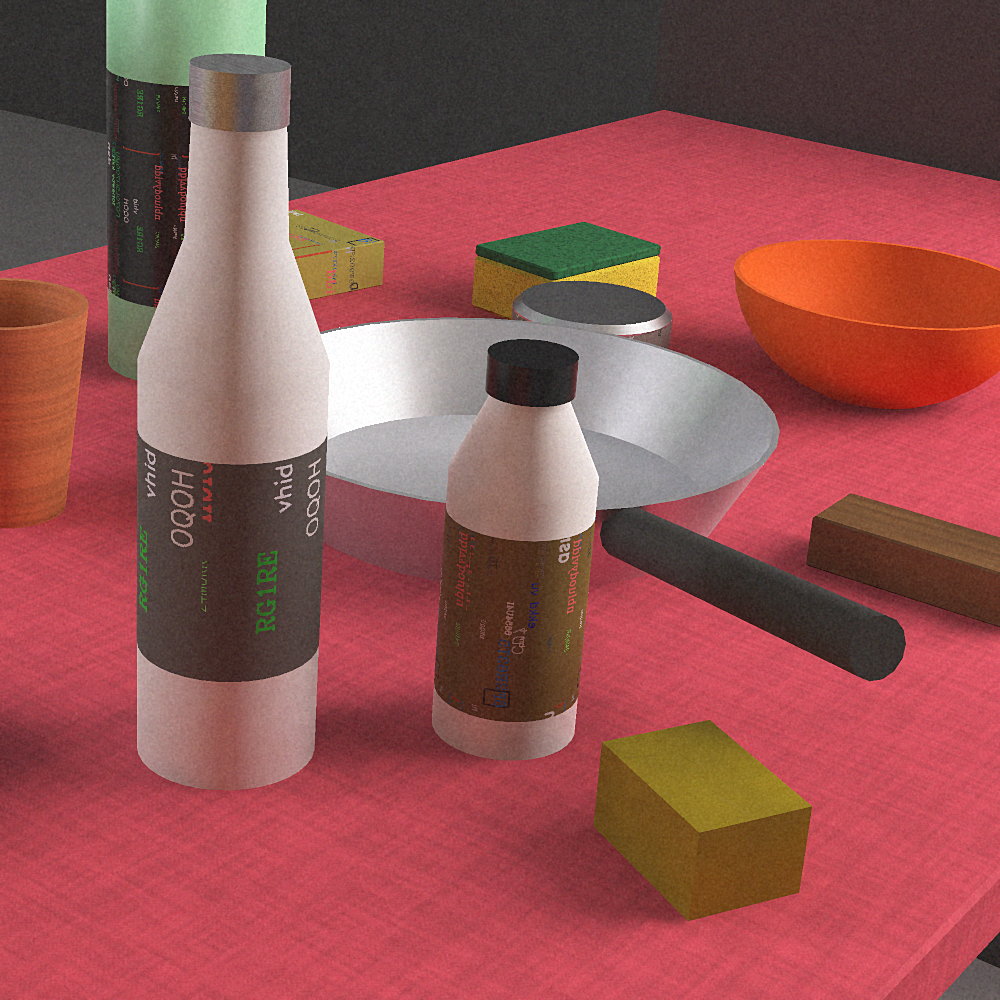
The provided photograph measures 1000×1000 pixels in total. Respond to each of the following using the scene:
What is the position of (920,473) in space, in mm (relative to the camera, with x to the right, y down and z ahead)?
(202, -13, 972)

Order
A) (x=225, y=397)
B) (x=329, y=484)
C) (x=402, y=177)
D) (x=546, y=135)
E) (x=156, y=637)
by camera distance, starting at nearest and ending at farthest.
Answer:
(x=225, y=397)
(x=156, y=637)
(x=329, y=484)
(x=402, y=177)
(x=546, y=135)

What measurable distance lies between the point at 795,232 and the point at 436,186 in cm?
25.2

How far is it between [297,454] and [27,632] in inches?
7.18

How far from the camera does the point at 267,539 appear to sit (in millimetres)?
632

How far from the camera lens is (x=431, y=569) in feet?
2.679

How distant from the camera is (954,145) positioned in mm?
1570

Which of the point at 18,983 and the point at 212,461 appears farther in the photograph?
the point at 212,461

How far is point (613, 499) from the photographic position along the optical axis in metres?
0.904

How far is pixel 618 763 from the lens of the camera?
63.8 cm

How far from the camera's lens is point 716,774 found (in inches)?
24.90

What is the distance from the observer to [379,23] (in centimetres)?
389.5

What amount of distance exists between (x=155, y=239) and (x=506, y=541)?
15.28 inches

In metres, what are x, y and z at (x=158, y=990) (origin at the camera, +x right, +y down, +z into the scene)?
(-0.095, 0.136, 0.563)

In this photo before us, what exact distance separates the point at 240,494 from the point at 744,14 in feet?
3.711

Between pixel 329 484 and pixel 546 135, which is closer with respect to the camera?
pixel 329 484

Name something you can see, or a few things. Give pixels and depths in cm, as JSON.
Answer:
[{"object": "bowl", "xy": [878, 297], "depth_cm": 113.6}, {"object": "pan", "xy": [634, 447], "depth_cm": 96.5}]

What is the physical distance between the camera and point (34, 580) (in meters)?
0.796
